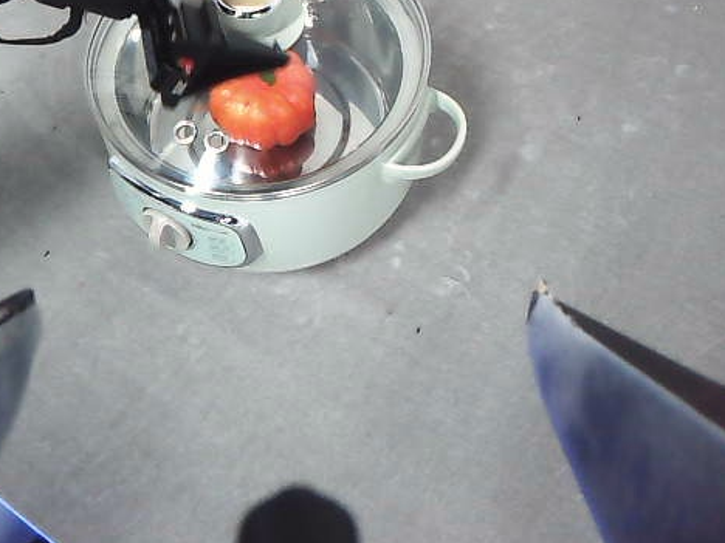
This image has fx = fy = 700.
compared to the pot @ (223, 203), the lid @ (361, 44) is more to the right in this shot.
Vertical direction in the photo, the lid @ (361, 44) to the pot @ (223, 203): down.
